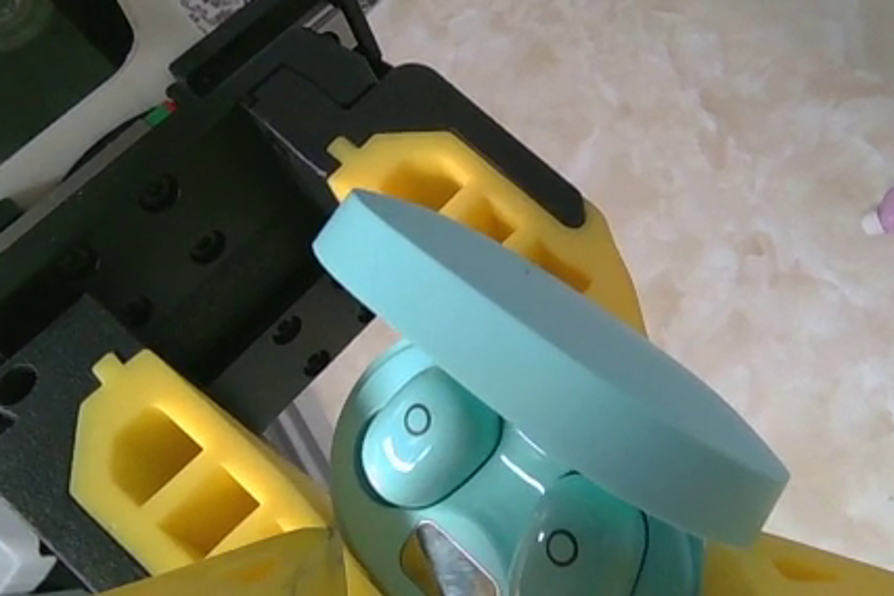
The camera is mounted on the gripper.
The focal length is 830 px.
Which of the lid or the rounded cyan earbud @ x=423, y=446 does not have the other one to its right, from the camera's view?
Answer: the lid
Looking from the camera, where would a wedge on the rounded cyan earbud @ x=423, y=446 stop it from drifting sideways into the lid, right or left?
Answer: right
Pulled directly away from the camera, would the rounded cyan earbud @ x=423, y=446 lead the way ahead of the lid?
Answer: yes
In a depth visualization where nearer surfaces are drawn brighter, which would appear brighter, the lid or the rounded cyan earbud @ x=423, y=446?
Answer: the lid
